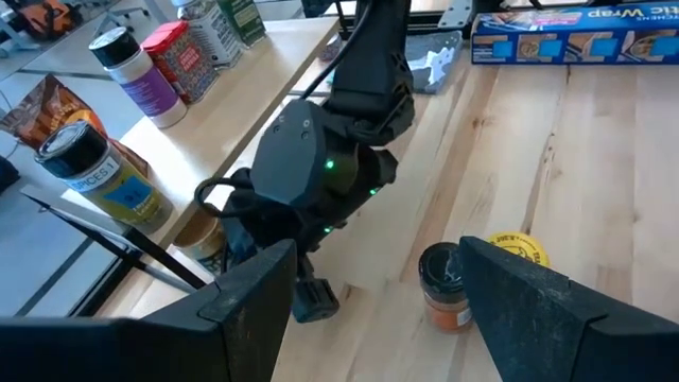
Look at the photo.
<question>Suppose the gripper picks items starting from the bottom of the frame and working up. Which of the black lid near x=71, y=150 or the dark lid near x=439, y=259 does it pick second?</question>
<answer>the black lid</answer>
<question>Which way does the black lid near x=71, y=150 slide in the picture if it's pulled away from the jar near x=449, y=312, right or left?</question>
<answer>left</answer>
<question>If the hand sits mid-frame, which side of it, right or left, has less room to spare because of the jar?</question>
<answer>right</answer>
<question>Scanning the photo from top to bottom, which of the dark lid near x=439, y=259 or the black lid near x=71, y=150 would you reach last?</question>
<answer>the dark lid</answer>
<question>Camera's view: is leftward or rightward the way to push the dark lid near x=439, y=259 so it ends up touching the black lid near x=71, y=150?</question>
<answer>leftward</answer>
